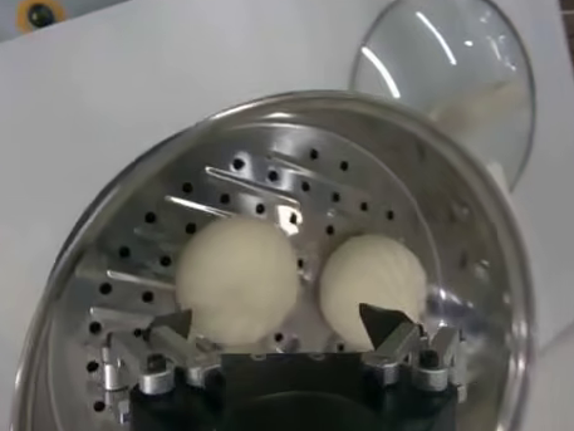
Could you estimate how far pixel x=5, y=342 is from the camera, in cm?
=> 33.7
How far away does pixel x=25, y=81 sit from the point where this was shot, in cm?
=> 33.2
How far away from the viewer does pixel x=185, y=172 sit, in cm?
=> 24.4
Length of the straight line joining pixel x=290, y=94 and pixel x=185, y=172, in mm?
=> 86
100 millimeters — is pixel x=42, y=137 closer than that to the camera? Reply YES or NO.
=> NO.
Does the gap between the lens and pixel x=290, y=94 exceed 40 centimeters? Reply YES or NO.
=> NO.
